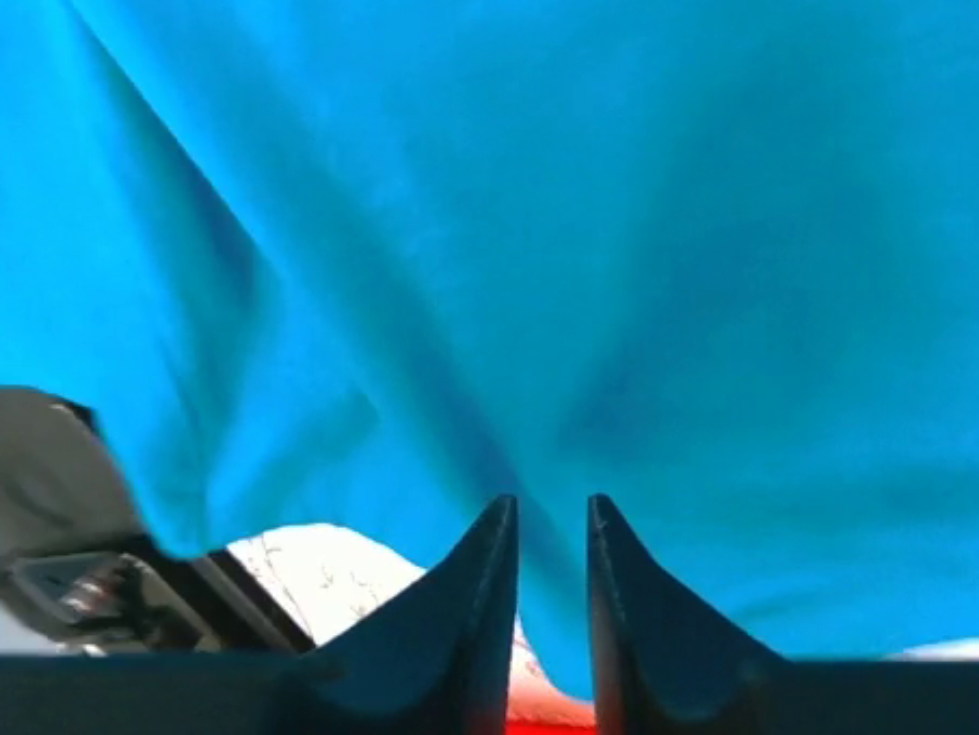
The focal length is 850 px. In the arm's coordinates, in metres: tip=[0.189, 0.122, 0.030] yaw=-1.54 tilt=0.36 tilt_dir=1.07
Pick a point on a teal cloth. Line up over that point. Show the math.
Teal cloth: pixel (796, 215)
Where the gripper would land: (582, 441)
Error right in the image ≈ 0.032 m
Error up in the image ≈ 0.053 m
Image right, in the arm's axes = (cos(yaw), sin(yaw)) = (cos(-1.54), sin(-1.54)) = (0.031, -1.000)
Image up, in the arm's axes = (-sin(yaw), cos(yaw)) = (1.000, 0.031)
Move = error right * image right + error up * image up = 0.032 * (0.031, -1.000) + 0.053 * (1.000, 0.031) = (0.054, -0.030) m
Goal = tip + move = (0.189, 0.122) + (0.054, -0.030) = (0.243, 0.092) m
Length of the move = sqrt(0.054^2 + (-0.030)^2) = 0.062 m
Already lined up (within 0.02 m)? 0.062 >= 0.02, so no
